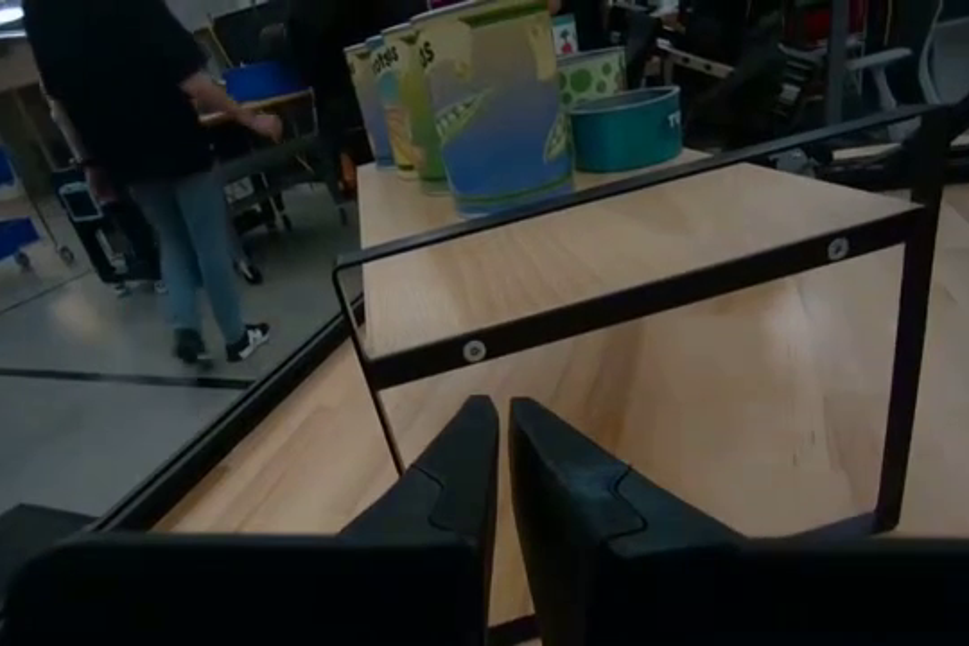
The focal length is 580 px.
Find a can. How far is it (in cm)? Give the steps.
Position in the image: (485, 36)
Edges: (435, 117), (556, 91)
Apparent size = √((556 - 435)² + (117 - 91)²) = 124 px
Physical size ≈ 6.1 cm
Distance from the camera = focal length · physical size / apparent size = 580 · 6.1 / 124 = 28.5 cm
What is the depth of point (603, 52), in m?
0.369
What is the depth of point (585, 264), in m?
0.217
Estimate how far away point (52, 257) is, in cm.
467.2
